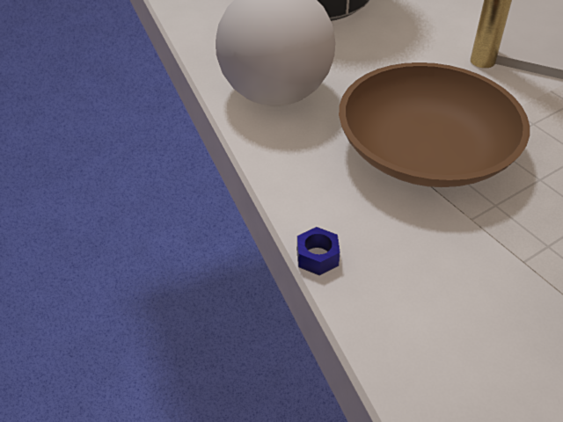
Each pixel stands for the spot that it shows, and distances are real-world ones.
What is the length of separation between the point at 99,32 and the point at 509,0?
4.532 feet

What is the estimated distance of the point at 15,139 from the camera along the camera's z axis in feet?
4.34

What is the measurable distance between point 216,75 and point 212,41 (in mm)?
32

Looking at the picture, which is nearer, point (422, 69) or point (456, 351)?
point (456, 351)

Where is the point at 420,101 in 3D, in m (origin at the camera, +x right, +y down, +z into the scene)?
(0.067, -0.053, 0.339)

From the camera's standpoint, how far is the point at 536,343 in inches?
9.86

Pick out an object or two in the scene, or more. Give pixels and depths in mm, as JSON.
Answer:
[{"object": "bowl", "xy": [434, 124], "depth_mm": 330}, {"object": "ball", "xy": [275, 48], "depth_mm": 306}]

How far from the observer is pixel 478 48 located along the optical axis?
0.36 m

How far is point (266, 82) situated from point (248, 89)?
0.45 inches

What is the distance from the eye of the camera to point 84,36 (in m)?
1.58

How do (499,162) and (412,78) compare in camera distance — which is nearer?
(499,162)

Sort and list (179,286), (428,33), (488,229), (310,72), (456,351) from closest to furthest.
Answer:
(456,351) → (488,229) → (310,72) → (428,33) → (179,286)

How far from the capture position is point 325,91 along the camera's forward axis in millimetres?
355

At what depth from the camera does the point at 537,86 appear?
36.0 cm

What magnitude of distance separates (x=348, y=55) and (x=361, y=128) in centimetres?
7.3

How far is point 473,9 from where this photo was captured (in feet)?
1.36

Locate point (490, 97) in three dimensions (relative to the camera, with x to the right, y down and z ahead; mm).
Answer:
(97, -53, 327)

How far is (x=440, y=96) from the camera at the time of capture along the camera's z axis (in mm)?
338
